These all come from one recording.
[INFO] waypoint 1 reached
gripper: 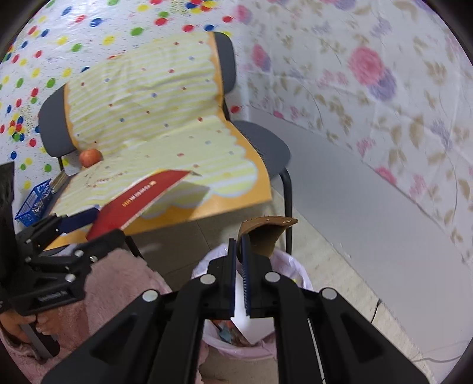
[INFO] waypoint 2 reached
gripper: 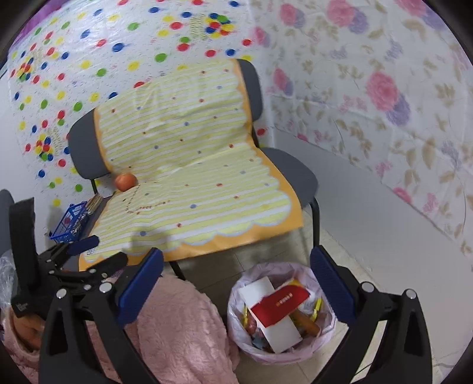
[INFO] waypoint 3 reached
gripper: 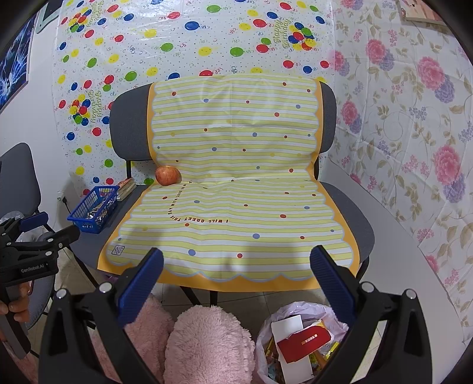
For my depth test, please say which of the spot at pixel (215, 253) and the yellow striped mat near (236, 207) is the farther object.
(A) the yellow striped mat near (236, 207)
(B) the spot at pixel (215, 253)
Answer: A
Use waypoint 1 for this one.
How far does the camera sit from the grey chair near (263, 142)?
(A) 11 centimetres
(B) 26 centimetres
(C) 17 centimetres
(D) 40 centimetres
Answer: D
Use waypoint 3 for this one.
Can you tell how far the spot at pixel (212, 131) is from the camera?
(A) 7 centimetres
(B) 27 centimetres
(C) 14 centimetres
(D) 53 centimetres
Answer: D
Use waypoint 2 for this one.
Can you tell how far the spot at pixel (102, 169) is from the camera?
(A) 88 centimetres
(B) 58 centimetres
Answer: B
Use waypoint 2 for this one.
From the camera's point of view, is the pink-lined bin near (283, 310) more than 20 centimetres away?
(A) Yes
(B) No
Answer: A
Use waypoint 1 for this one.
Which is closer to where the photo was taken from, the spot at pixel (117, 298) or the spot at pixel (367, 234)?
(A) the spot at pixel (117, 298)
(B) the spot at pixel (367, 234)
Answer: A
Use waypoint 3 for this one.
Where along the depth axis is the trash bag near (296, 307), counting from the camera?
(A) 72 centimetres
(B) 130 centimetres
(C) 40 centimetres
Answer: C
